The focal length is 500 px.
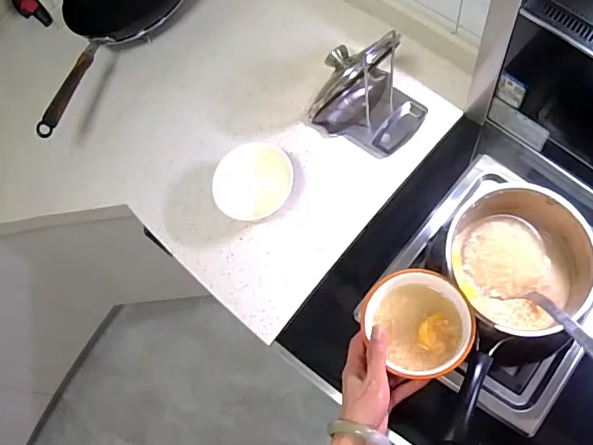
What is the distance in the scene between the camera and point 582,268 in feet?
1.830

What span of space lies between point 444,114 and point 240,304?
1.479 ft

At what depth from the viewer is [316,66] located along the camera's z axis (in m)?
0.894

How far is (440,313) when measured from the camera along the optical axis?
54.4 centimetres

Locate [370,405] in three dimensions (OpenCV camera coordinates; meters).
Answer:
(0.066, 0.182, 0.475)

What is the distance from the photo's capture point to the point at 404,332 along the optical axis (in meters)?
0.545

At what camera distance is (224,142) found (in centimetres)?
85.4

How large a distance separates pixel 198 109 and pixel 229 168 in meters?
0.219

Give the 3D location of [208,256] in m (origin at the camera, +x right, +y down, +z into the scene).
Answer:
(-0.142, 0.052, 0.783)

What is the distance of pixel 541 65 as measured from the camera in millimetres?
797

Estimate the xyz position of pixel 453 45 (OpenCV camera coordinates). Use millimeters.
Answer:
(259, -315, 809)

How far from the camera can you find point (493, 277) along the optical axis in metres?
0.484

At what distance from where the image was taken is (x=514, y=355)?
2.115 feet

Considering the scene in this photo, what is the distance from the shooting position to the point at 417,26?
33.46 inches
